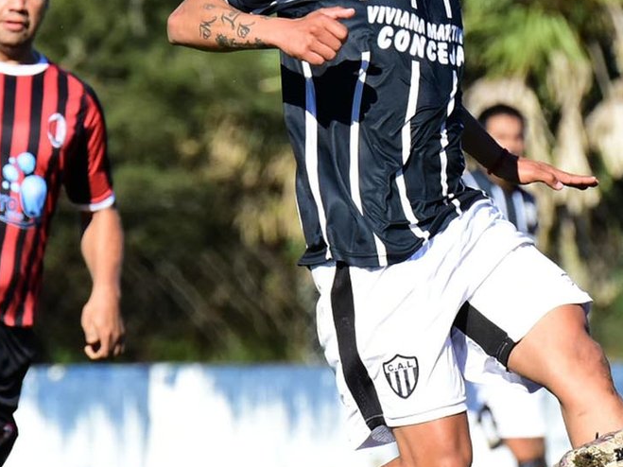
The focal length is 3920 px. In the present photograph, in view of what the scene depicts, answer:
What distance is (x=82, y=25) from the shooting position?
5878 cm

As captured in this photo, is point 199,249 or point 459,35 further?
point 199,249

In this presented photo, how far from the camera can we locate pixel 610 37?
41963 mm

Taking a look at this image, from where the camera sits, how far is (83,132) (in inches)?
525

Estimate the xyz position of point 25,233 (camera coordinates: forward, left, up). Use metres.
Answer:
(13.00, 0.95, 0.00)

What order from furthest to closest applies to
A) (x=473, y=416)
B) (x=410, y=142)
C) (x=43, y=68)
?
1. (x=473, y=416)
2. (x=43, y=68)
3. (x=410, y=142)

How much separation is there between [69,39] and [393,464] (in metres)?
48.7

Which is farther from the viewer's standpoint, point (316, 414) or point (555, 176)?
point (316, 414)

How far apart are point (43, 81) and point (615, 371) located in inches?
947

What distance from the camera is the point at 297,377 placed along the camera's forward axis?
37.2 m

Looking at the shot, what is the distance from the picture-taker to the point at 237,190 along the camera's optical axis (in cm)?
5823

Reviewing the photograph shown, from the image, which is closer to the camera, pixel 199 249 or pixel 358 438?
pixel 358 438

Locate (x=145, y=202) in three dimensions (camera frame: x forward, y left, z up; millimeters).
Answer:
(56729, 2407, 444)

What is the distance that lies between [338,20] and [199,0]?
0.45 metres

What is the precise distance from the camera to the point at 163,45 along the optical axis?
59.2 m

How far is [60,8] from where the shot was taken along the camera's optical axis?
57.9 meters

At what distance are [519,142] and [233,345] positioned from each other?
1513 inches

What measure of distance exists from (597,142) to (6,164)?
28.7 meters

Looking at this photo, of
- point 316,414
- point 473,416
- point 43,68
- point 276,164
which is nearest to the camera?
point 43,68

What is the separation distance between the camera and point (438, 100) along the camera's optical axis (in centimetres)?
1041

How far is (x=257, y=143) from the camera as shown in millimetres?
55982

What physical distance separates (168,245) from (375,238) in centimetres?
4863

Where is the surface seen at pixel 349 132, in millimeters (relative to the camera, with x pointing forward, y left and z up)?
(10324, -100, 265)
